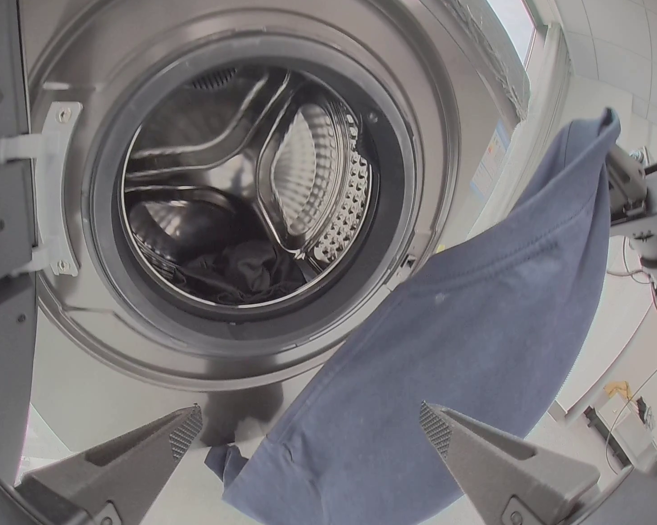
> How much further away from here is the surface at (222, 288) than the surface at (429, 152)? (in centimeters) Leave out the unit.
6.7
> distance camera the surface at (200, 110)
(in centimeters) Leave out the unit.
34.0
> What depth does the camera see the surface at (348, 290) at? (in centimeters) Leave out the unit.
31.6
